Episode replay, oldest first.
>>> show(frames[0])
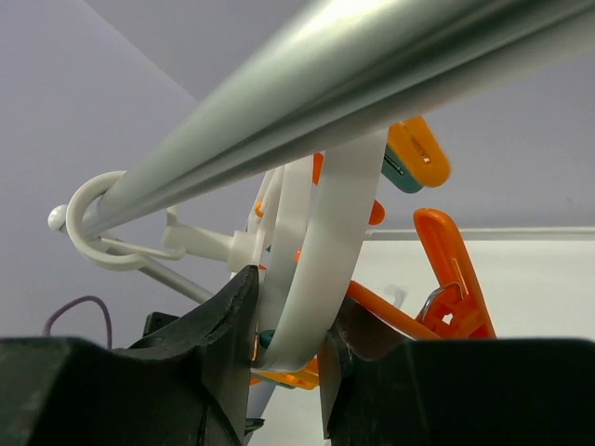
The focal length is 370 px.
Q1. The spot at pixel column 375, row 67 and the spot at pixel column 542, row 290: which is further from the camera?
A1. the spot at pixel column 542, row 290

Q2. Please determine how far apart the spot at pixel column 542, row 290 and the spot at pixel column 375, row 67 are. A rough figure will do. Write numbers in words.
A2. fifty-eight centimetres

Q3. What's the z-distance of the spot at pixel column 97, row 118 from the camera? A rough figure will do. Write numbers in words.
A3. sixty-four centimetres

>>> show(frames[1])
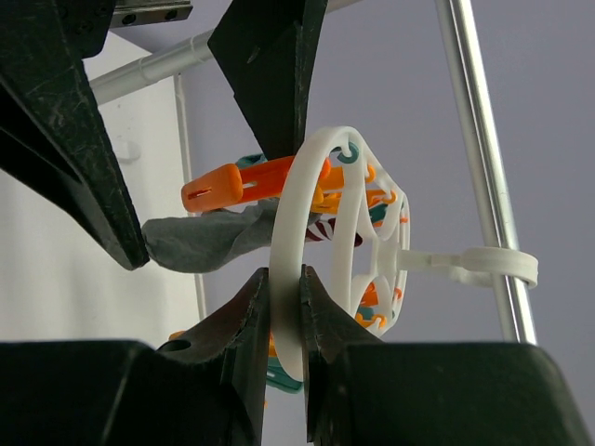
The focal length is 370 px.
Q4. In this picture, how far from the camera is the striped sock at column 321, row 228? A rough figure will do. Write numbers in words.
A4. twenty centimetres

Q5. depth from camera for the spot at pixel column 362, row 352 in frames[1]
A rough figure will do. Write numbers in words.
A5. three centimetres

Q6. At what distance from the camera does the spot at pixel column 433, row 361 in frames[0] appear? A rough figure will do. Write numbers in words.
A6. three centimetres

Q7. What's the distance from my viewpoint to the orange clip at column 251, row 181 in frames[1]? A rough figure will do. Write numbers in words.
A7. sixteen centimetres

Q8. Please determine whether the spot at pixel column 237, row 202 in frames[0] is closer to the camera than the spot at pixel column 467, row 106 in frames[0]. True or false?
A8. false

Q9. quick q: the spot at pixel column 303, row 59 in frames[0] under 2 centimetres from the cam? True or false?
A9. false

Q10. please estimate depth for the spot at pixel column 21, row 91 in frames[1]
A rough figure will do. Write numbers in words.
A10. eight centimetres

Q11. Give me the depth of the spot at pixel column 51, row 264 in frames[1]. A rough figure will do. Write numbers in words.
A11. forty-six centimetres

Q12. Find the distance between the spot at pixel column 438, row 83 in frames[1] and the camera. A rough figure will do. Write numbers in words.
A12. fifty-three centimetres

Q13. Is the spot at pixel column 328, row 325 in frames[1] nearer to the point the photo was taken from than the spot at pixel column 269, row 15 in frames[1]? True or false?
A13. true

